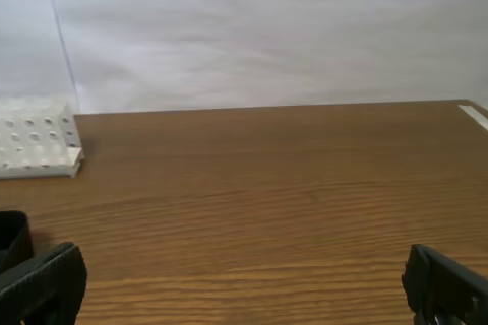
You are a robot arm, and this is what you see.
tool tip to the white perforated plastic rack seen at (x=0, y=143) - 17.3 in
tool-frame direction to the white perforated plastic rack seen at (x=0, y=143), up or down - down
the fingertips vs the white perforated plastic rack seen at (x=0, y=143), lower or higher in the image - lower
